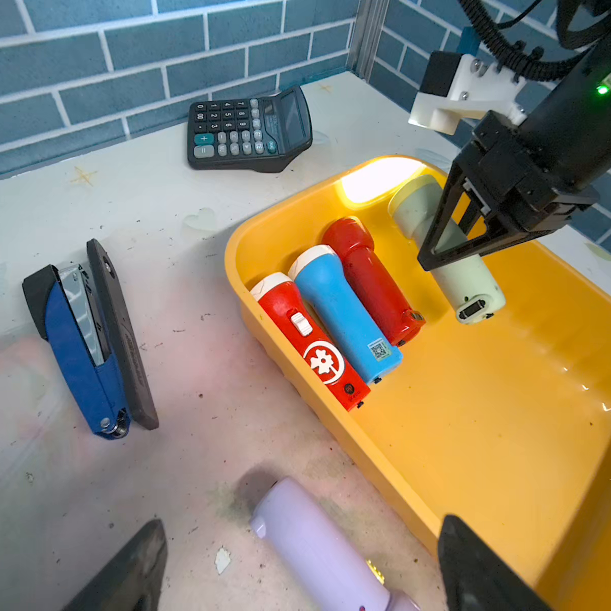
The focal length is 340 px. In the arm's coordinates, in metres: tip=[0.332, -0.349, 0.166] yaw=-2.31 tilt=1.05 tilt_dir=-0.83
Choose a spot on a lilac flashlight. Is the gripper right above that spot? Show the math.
Lilac flashlight: at (316, 546)
Where the gripper would land: (264, 547)
Offset right in the image ~ 0.028 m
Offset up in the image ~ -0.001 m
Image right, in the arm's axes = (cos(yaw), sin(yaw)) = (cos(-2.31), sin(-2.31)) = (-0.674, -0.739)
Image up, in the arm's axes = (-sin(yaw), cos(yaw)) = (0.739, -0.674)
Move = offset right * image right + offset up * image up = 0.028 * (-0.674, -0.739) + (-0.001) * (0.739, -0.674) = (-0.020, -0.020) m
New position = tip + move = (0.332, -0.349) + (-0.020, -0.020) = (0.312, -0.369) m
Distance to move = sqrt((-0.020)**2 + (-0.020)**2) = 0.028 m
Lined up (within 0.02 m)? 0.028 >= 0.02, so no
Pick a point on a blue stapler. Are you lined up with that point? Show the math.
Blue stapler: at (90, 334)
Where the gripper would land: (264, 547)
Offset right in the image ~ -0.135 m
Offset up in the image ~ 0.122 m
Image right, in the arm's axes = (cos(yaw), sin(yaw)) = (cos(-2.31), sin(-2.31)) = (-0.674, -0.739)
Image up, in the arm's axes = (-sin(yaw), cos(yaw)) = (0.739, -0.674)
Move = offset right * image right + offset up * image up = -0.135 * (-0.674, -0.739) + 0.122 * (0.739, -0.674) = (0.181, 0.018) m
New position = tip + move = (0.332, -0.349) + (0.181, 0.018) = (0.513, -0.331) m
Distance to move = sqrt(0.181**2 + 0.018**2) = 0.182 m
Lined up (within 0.02 m)? 0.182 >= 0.02, so no
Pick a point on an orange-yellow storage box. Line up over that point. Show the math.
Orange-yellow storage box: at (512, 423)
Where the gripper would land: (264, 547)
Offset right in the image ~ 0.204 m
Offset up in the image ~ 0.083 m
Image right, in the arm's axes = (cos(yaw), sin(yaw)) = (cos(-2.31), sin(-2.31)) = (-0.674, -0.739)
Image up, in the arm's axes = (-sin(yaw), cos(yaw)) = (0.739, -0.674)
Move = offset right * image right + offset up * image up = 0.204 * (-0.674, -0.739) + 0.083 * (0.739, -0.674) = (-0.076, -0.207) m
New position = tip + move = (0.332, -0.349) + (-0.076, -0.207) = (0.256, -0.556) m
Distance to move = sqrt((-0.076)**2 + (-0.207)**2) = 0.221 m
Already lined up (within 0.02 m)? 0.221 >= 0.02, so no
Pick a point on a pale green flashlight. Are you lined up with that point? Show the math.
Pale green flashlight: at (459, 276)
Where the gripper would land: (264, 547)
Offset right in the image ~ 0.143 m
Offset up in the image ~ 0.172 m
Image right, in the arm's axes = (cos(yaw), sin(yaw)) = (cos(-2.31), sin(-2.31)) = (-0.674, -0.739)
Image up, in the arm's axes = (-sin(yaw), cos(yaw)) = (0.739, -0.674)
Move = offset right * image right + offset up * image up = 0.143 * (-0.674, -0.739) + 0.172 * (0.739, -0.674) = (0.031, -0.222) m
New position = tip + move = (0.332, -0.349) + (0.031, -0.222) = (0.363, -0.571) m
Distance to move = sqrt(0.031**2 + (-0.222)**2) = 0.224 m
Lined up (within 0.02 m)? 0.224 >= 0.02, so no
